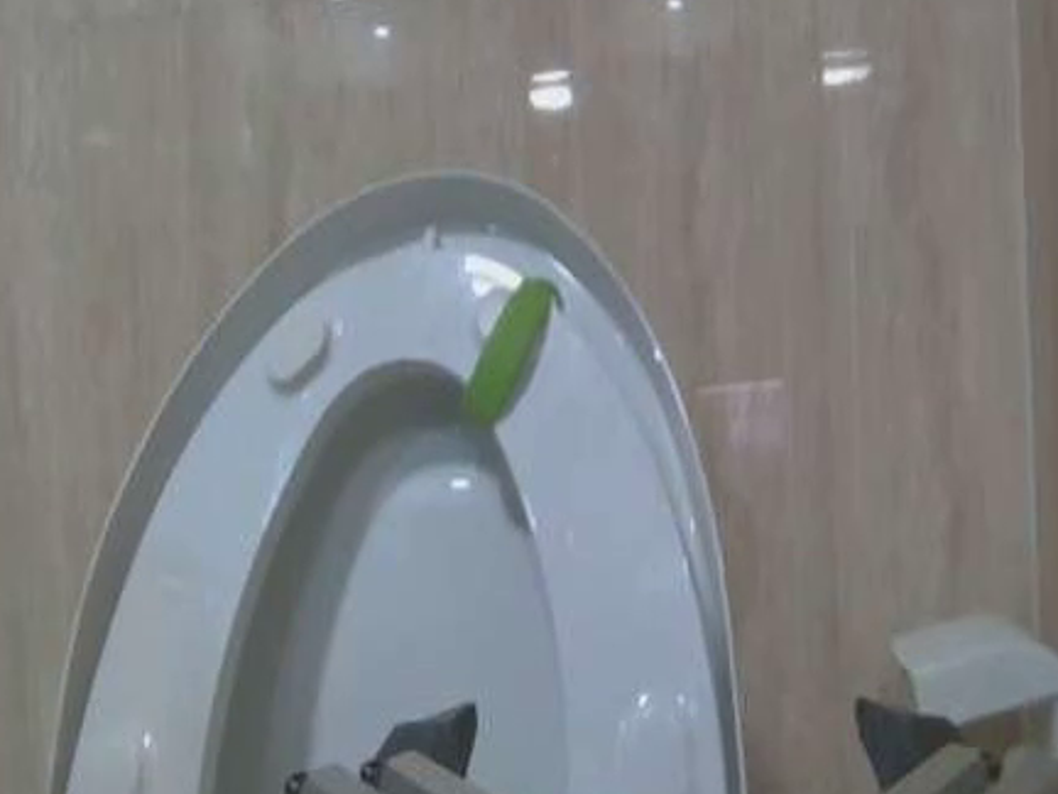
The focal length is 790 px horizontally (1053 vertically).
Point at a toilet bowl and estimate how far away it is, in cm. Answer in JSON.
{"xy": [334, 559], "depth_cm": 48.8}
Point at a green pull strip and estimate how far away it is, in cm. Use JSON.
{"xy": [520, 327], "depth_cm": 45.0}
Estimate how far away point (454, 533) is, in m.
0.495
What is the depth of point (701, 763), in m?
0.385
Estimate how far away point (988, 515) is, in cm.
70.9
